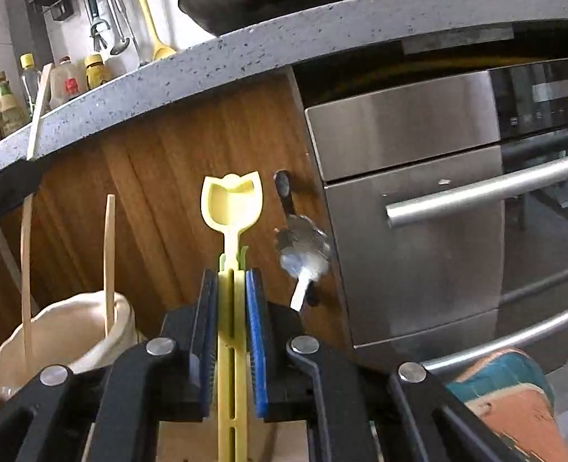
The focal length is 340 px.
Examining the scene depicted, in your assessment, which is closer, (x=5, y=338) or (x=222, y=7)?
(x=5, y=338)

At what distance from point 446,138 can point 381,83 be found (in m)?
0.084

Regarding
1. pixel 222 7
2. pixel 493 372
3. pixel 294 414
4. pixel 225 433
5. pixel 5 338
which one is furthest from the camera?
pixel 222 7

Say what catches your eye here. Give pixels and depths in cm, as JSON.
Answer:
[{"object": "yellow spoon", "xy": [232, 211], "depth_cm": 14.0}]

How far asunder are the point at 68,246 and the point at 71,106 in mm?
195

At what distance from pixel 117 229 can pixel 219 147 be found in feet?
0.534

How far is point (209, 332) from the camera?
9.2cm

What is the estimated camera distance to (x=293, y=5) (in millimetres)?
460

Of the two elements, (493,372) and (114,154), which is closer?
(493,372)

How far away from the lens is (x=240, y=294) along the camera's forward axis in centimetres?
12.0

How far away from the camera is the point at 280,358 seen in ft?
0.276

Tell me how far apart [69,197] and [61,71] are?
63.8 centimetres

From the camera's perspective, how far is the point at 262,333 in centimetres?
9.1

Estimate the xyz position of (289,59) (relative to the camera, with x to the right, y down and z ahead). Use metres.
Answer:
(0.008, -0.143, 0.262)

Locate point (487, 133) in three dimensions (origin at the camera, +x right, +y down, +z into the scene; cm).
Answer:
(21.4, -9.2, 29.8)

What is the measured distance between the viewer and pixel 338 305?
1.273ft

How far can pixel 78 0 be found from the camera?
70.1 centimetres

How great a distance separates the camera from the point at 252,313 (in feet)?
0.327
